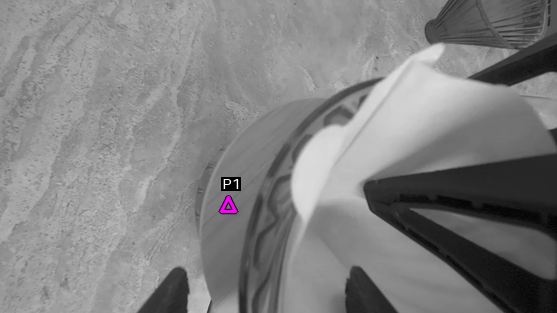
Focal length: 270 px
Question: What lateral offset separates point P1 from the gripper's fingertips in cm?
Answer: 1.6 left

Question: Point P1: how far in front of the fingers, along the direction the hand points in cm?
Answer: 3.2

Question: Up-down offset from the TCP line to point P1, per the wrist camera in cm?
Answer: 0.4 up

